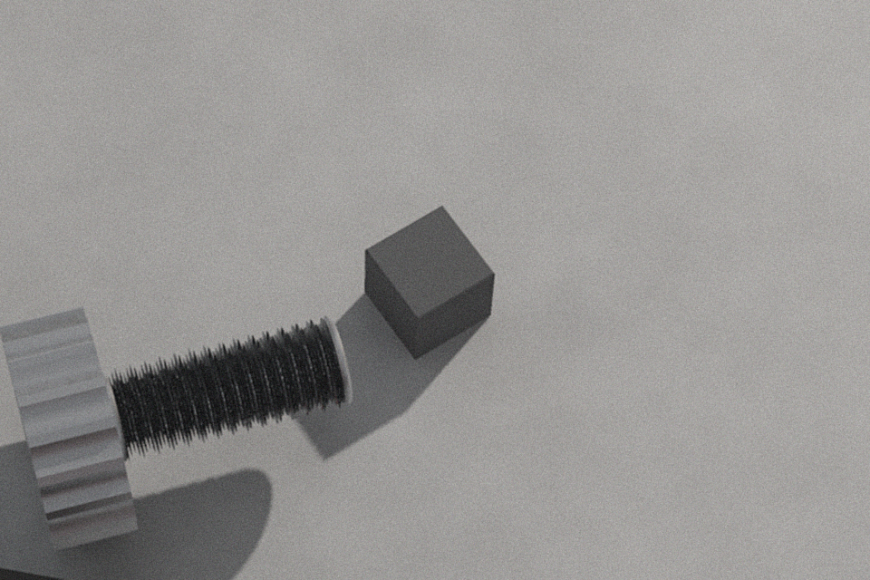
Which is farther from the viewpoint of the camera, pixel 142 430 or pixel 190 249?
pixel 190 249

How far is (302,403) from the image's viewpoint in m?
0.592

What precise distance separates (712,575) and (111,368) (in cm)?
13.7

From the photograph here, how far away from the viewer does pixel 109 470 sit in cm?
56.9

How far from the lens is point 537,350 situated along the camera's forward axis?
628 millimetres

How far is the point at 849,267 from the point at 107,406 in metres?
0.175

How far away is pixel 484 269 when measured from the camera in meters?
0.614

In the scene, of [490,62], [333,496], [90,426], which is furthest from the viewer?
[490,62]

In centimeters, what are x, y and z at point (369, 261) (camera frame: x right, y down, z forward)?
(-1.4, -0.6, 61.7)

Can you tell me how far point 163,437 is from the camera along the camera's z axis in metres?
0.589

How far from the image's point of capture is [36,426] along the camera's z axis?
0.566 m

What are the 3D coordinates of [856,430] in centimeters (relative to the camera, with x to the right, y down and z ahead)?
(9.1, 3.0, 62.1)

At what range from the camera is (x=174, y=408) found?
0.584m

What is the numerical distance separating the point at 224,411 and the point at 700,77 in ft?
0.481

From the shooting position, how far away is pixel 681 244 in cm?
64.1

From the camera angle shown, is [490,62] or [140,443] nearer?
[140,443]

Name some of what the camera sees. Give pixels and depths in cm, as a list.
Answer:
- block (429, 282): 61.2 cm

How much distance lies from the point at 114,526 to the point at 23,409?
0.033 m
